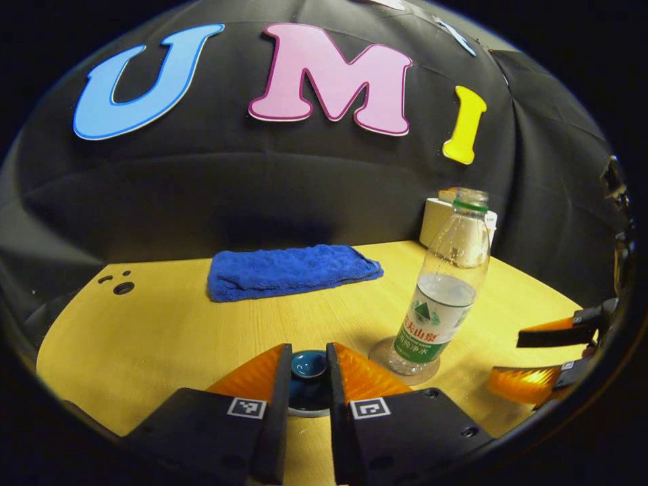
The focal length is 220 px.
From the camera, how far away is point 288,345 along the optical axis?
132 millimetres

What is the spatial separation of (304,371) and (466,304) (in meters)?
0.14

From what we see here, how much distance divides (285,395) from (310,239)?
0.46 m

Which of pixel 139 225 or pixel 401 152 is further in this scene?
pixel 401 152

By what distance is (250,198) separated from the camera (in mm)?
415

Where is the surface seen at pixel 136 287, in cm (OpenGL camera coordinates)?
(-38.4, -10.4, -31.8)

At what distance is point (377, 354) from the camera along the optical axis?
0.782ft

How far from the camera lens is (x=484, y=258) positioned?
145 mm

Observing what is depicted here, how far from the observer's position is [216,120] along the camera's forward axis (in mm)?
297

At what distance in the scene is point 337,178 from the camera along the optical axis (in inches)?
17.93

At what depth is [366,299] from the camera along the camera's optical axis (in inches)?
14.57

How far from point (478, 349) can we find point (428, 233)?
44.2 centimetres

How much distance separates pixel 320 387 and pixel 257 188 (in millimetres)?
400

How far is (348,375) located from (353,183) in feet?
1.47

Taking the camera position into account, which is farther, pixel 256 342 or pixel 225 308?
pixel 225 308

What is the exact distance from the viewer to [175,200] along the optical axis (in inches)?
13.97

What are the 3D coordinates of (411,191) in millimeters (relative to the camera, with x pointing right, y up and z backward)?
(239, 159, -547)

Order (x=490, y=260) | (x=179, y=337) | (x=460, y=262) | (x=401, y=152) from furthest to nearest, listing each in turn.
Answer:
(x=490, y=260) → (x=401, y=152) → (x=179, y=337) → (x=460, y=262)

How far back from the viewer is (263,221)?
457 mm

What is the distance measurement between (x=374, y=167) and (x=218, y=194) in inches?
13.69

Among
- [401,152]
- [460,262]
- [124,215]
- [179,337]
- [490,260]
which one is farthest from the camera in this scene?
[490,260]

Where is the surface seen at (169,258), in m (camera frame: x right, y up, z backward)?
(-0.366, -0.041, -0.428)
